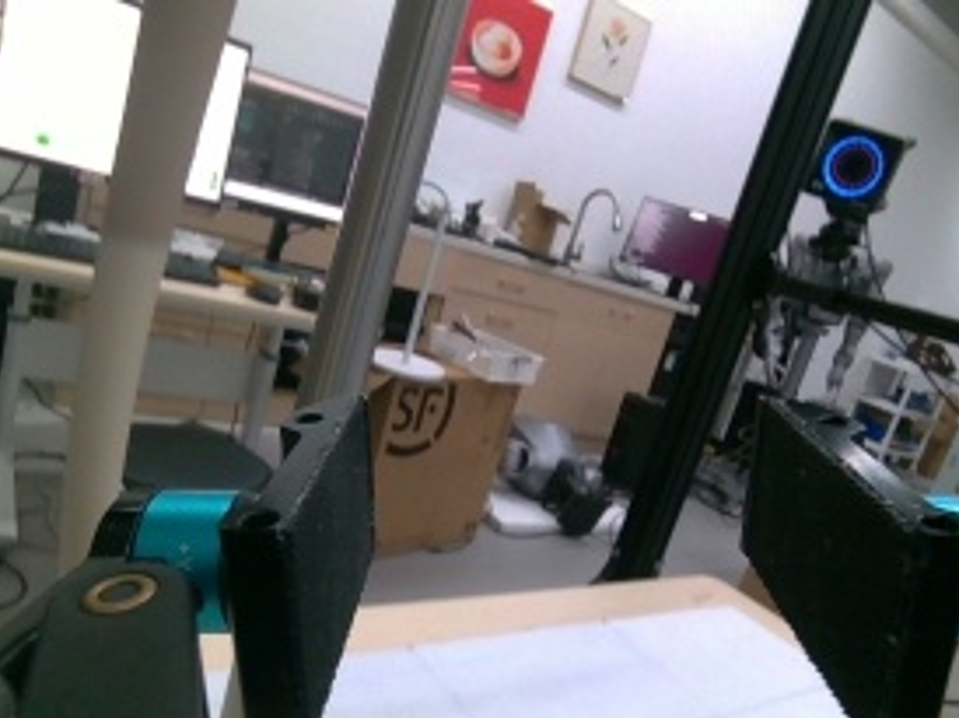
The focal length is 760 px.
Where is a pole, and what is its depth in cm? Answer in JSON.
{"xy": [386, 211], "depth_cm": 20.3}
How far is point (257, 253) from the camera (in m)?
2.155
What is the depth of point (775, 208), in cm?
141.9
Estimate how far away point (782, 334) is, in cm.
367.3
